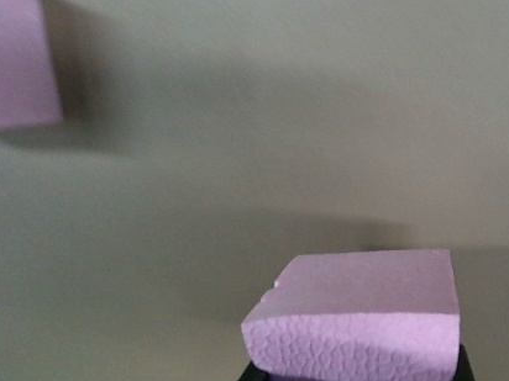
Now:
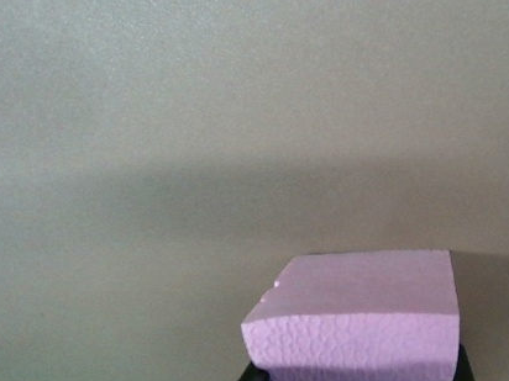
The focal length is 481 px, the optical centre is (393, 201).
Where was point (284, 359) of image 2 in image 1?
moved
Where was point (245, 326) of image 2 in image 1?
moved
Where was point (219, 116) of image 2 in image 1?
out of view
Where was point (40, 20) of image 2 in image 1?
hidden
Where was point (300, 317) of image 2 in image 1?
moved
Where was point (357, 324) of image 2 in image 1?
moved
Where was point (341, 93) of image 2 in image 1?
out of view
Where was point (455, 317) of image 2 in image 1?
moved
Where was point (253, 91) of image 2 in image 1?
out of view
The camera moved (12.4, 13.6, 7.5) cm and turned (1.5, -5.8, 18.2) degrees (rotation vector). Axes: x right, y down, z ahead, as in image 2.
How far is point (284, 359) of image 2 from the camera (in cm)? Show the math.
Match in image 1: it moved, so can't triangulate
Estimated depth ≈ 12.9 cm
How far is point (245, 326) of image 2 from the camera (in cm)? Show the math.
Match in image 1: it moved, so can't triangulate
Estimated depth ≈ 12.8 cm
